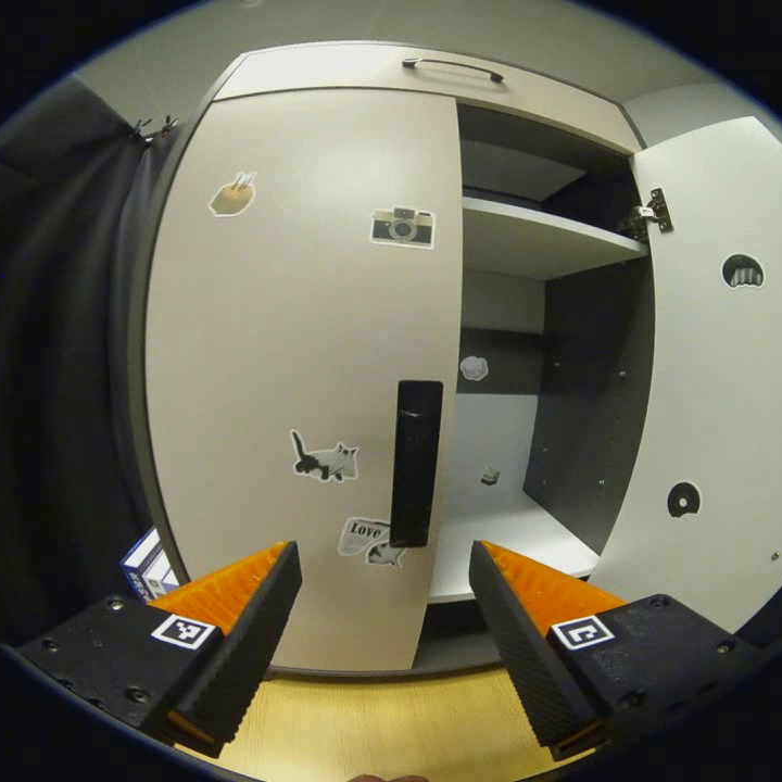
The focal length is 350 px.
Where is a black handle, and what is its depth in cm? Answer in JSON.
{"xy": [418, 392], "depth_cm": 22.0}
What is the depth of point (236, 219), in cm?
22.0
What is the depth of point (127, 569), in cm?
36.1
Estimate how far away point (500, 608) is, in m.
0.094
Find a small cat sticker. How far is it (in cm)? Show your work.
Pixel: (331, 465)
Opposite edges: (295, 452), (356, 468)
Apparent size = √((356 − 295)² + (468 − 452)²) = 63 px
Actual size ≈ 4.9 cm
Distance = focal length × actual size ÷ apparent size = 350 × 4.9 ÷ 63 = 27.2 cm
